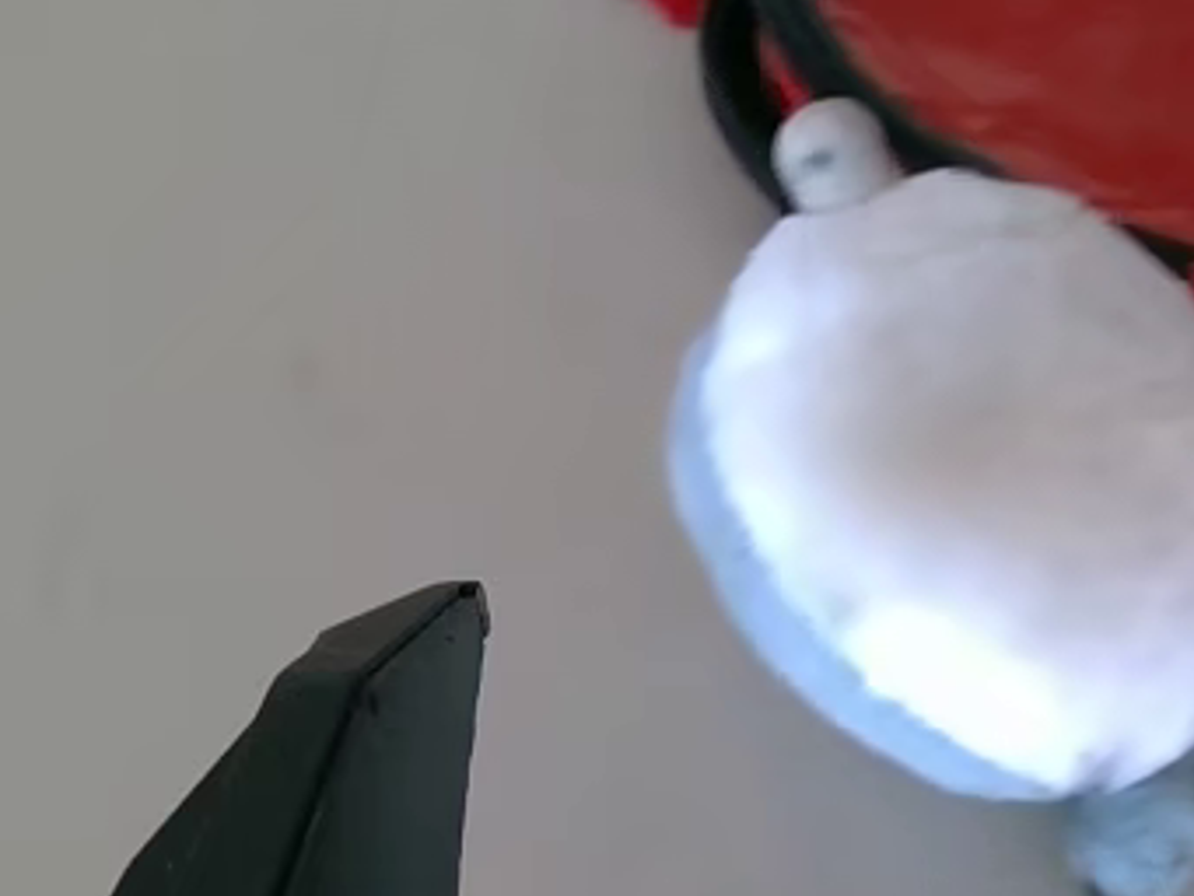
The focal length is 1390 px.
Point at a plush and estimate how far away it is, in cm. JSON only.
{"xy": [985, 505], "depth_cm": 17.1}
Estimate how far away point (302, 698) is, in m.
0.096
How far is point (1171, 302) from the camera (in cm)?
18.7
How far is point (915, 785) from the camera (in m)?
0.211
